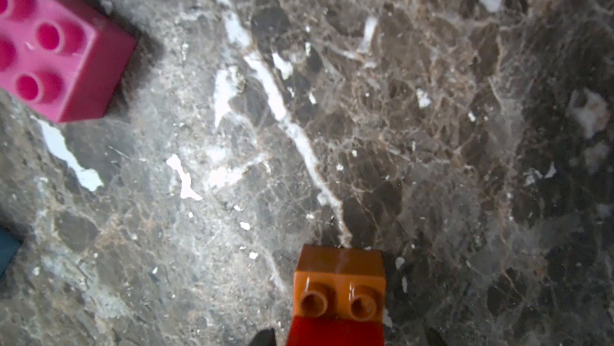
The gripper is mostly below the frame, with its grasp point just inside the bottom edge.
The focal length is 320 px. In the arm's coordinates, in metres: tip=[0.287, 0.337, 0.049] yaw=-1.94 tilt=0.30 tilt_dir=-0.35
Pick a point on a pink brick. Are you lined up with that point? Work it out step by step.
Pink brick: pixel (46, 47)
Where the gripper would land: (342, 345)
Gap right in the picture ≈ -0.088 m
Gap up in the picture ≈ 0.081 m
Picture right, in the arm's axes = (cos(yaw), sin(yaw)) = (cos(-1.94), sin(-1.94)) = (-0.361, -0.933)
Picture up, in the arm's axes = (-sin(yaw), cos(yaw)) = (0.933, -0.361)
Move = gap right × picture right + gap up × picture up = -0.088 × (-0.361, -0.933) + 0.081 × (0.933, -0.361) = (0.107, 0.053) m
Goal = tip + move = (0.287, 0.337) + (0.107, 0.053) = (0.394, 0.390) m
Distance to move = √(0.107² + 0.053²) = 0.119 m
Lined up (within 0.02 m)? 0.119 ≥ 0.02, so no
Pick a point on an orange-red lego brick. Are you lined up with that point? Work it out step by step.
Orange-red lego brick: pixel (340, 276)
Where the gripper would land: (342, 345)
Gap right in the picture ≈ -0.001 m
Gap up in the picture ≈ 0.013 m
Picture right, in the arm's axes = (cos(yaw), sin(yaw)) = (cos(-1.94), sin(-1.94)) = (-0.361, -0.933)
Picture up, in the arm's axes = (-sin(yaw), cos(yaw)) = (0.933, -0.361)
Move = gap right × picture right + gap up × picture up = -0.001 × (-0.361, -0.933) + 0.013 × (0.933, -0.361) = (0.012, -0.004) m
Goal = tip + move = (0.287, 0.337) + (0.012, -0.004) = (0.299, 0.333) m
Distance to move = √(0.012² + (-0.004)²) = 0.013 m
Lined up (within 0.02 m)? 0.013 < 0.02, so yes
